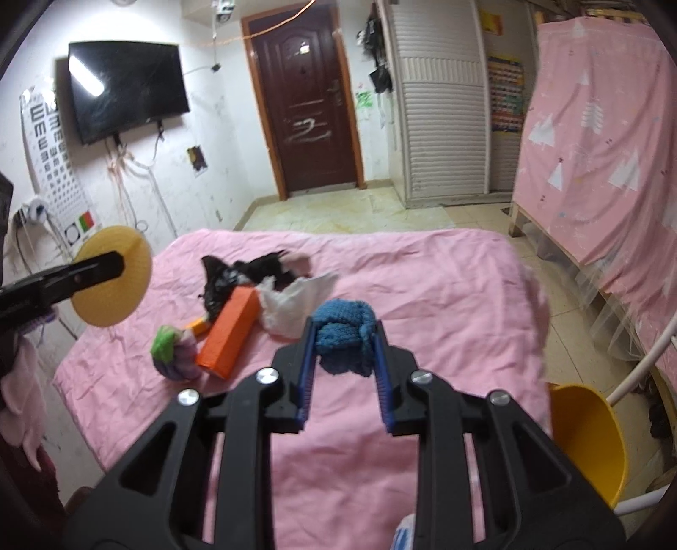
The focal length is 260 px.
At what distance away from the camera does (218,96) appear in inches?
70.42

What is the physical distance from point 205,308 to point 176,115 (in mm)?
1643

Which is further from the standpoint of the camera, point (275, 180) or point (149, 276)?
point (275, 180)

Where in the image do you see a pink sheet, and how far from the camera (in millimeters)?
[444, 288], 235 millimeters

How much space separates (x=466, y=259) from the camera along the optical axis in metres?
0.262

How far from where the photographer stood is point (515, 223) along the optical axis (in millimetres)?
1481

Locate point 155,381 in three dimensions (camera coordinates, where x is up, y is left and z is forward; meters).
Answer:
(-0.113, 0.185, 0.189)

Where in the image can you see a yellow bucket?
(588,431)

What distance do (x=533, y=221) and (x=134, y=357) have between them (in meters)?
1.767

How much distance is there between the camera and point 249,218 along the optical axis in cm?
243.5

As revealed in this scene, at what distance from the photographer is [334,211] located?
223.5cm

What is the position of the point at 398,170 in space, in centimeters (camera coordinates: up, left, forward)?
(79.7, -46.3, 203.2)

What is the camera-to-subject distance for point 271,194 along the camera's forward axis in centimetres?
263.6

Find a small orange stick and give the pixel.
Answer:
[195,327]

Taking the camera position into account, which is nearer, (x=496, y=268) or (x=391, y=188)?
(x=496, y=268)

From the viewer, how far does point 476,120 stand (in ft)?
5.234

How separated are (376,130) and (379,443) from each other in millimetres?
2546

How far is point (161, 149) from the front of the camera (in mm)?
1155

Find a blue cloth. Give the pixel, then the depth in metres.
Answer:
[345,334], 0.105 metres

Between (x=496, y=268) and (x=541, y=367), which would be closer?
(x=541, y=367)

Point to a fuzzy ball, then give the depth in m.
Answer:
(174, 353), 0.175 m

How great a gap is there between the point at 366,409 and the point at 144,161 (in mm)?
1537
